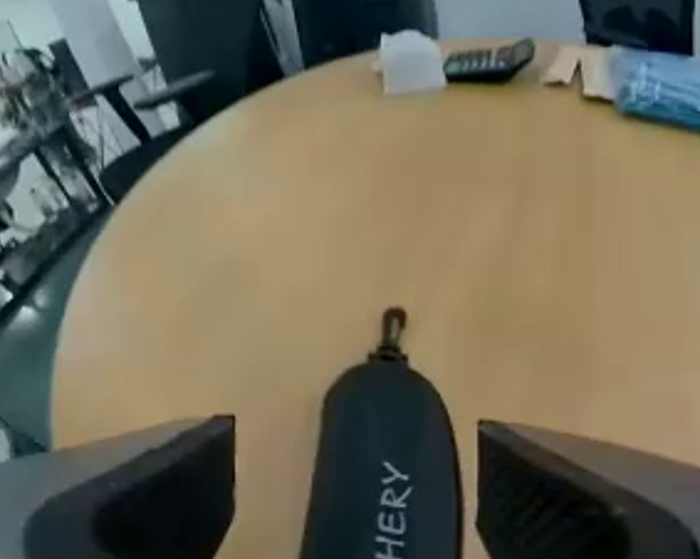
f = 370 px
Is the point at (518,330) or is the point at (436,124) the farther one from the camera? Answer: I think the point at (436,124).
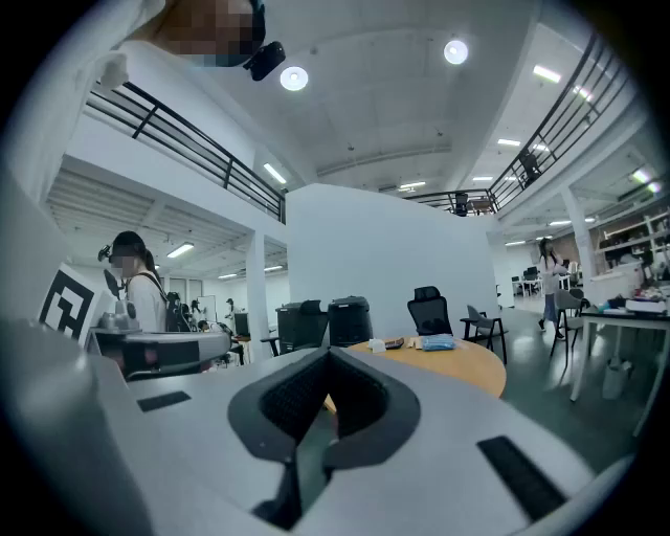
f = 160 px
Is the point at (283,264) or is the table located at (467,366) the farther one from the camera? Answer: I think the point at (283,264).
